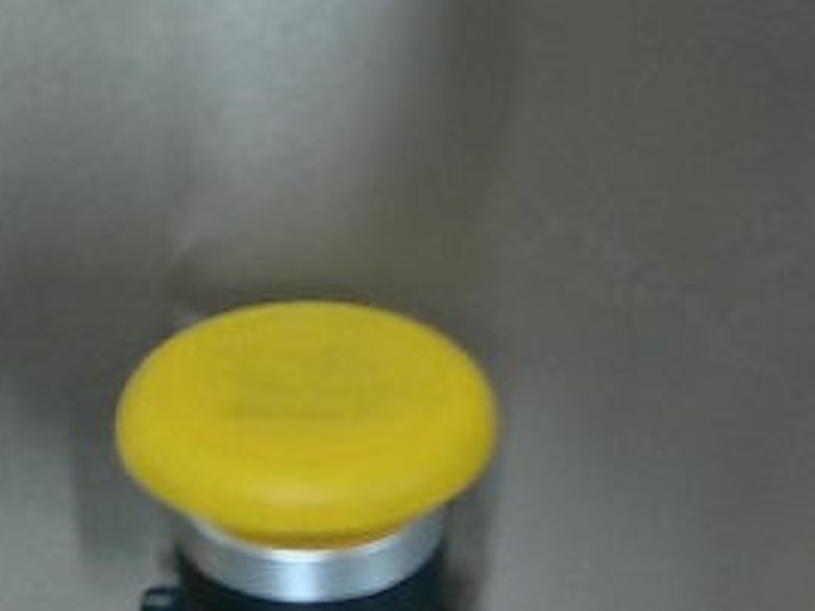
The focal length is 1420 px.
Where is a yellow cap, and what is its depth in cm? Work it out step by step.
Location: (291, 423)
Edge pixels: (117, 424), (492, 424)
Size in pixels = 492 - 117 = 375 px
Actual size ≈ 3.9 cm
Distance from the camera = focal length × actual size / size in pixels = 1420 × 3.9 / 375 = 14.8 cm
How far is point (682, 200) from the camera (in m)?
0.160
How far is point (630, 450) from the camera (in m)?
0.170
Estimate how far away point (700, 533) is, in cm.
17.2
